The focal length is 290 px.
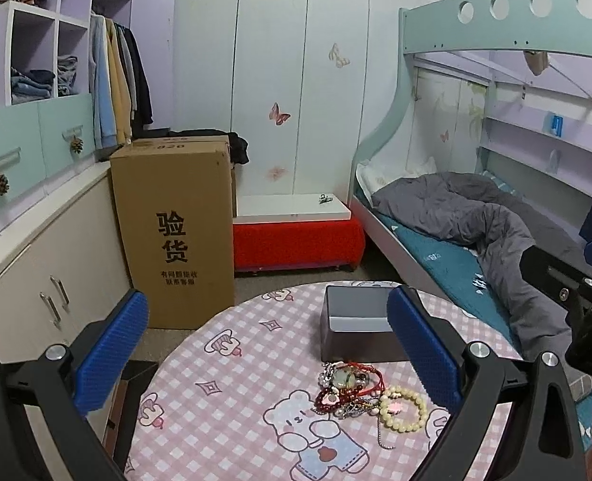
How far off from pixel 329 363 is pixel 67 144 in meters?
0.974

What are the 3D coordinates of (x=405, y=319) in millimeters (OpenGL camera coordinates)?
(41, -30, -101)

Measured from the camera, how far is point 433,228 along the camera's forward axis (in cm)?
131.2

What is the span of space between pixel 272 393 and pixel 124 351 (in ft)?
0.950

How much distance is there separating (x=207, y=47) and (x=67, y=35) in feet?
2.628

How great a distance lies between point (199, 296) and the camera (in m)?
1.198

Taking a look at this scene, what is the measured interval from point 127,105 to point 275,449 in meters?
1.255

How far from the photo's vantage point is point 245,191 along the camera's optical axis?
1.749 m

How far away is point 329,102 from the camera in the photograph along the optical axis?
158.6 cm

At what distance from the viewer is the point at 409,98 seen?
1641 millimetres

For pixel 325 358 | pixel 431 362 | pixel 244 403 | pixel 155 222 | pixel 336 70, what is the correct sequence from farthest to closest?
pixel 336 70 → pixel 155 222 → pixel 325 358 → pixel 244 403 → pixel 431 362

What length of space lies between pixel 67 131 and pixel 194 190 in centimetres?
50.3

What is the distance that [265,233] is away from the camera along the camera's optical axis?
150.8 cm

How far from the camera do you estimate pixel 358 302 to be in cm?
44.4

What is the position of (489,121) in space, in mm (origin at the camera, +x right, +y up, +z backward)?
(1546, 859, -1790)

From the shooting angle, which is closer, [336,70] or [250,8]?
[250,8]

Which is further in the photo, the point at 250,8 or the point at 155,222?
the point at 250,8

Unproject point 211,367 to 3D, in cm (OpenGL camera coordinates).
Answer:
(-10.8, -17.3, -35.6)

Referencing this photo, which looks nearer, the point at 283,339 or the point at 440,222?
the point at 283,339

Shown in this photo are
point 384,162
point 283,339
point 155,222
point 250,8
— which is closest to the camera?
point 283,339

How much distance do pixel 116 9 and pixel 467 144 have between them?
2504 mm

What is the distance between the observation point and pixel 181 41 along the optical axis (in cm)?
122.6

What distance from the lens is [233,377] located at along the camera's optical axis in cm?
34.6
